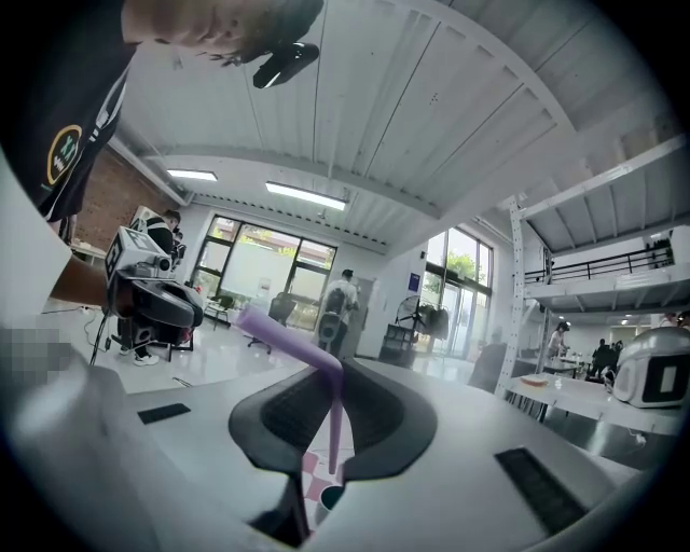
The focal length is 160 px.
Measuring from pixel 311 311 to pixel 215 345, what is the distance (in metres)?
2.179

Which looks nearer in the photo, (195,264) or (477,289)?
(195,264)

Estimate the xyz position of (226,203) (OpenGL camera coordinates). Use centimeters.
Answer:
(-299.4, 186.3, -341.3)

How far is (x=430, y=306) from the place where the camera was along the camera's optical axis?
3943 millimetres

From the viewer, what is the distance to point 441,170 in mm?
1511

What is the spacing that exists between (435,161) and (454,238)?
4268 millimetres

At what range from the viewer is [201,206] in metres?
3.387

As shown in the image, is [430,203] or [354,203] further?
[354,203]

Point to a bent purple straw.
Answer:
(336, 415)

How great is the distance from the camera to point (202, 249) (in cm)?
348.7

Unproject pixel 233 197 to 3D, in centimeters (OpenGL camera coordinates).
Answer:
(-269.1, 190.3, -327.2)

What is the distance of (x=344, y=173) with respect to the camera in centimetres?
194.9

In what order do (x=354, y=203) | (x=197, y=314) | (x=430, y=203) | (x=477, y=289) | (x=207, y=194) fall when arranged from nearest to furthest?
(x=197, y=314), (x=430, y=203), (x=354, y=203), (x=207, y=194), (x=477, y=289)

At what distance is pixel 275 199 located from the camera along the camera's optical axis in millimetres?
3094

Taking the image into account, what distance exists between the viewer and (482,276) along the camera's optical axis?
193.30 inches

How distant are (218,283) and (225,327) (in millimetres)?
1222

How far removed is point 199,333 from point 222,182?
304.5 cm

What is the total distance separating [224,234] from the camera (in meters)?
3.627
